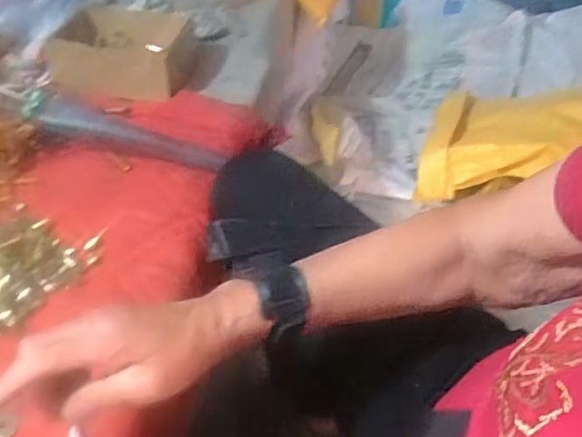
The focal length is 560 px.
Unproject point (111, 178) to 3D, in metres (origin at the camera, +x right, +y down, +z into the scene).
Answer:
(-0.212, -0.047, 0.642)

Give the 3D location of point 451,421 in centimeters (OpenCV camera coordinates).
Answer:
(10.7, 13.7, 38.0)

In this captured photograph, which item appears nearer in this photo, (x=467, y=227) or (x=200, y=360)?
(x=200, y=360)

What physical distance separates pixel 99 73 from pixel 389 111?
920 mm

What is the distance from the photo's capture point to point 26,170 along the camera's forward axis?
0.640 metres

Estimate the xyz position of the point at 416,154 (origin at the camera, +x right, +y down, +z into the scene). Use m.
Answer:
(0.303, -0.153, 1.401)

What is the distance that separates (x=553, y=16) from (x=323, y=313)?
1.564m

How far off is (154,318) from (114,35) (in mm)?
669

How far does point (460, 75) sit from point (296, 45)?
24.69 inches

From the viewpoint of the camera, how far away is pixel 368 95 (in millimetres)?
1693

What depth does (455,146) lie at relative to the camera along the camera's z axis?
119.9 centimetres

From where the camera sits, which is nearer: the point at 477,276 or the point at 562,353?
the point at 562,353

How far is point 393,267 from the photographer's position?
0.394 meters

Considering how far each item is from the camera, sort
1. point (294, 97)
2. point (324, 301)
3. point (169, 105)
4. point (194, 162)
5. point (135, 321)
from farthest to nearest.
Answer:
point (294, 97)
point (169, 105)
point (194, 162)
point (324, 301)
point (135, 321)

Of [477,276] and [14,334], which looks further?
[14,334]

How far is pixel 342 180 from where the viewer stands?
137.3 centimetres

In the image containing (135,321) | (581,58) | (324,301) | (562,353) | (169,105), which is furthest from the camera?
(581,58)

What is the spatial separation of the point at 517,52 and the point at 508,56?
0.090 feet

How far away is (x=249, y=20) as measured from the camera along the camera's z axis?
0.998 meters

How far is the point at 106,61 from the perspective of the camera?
2.592ft

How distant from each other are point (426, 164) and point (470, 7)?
0.687 m

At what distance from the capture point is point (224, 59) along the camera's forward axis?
87.4 cm

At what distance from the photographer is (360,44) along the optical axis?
1761mm
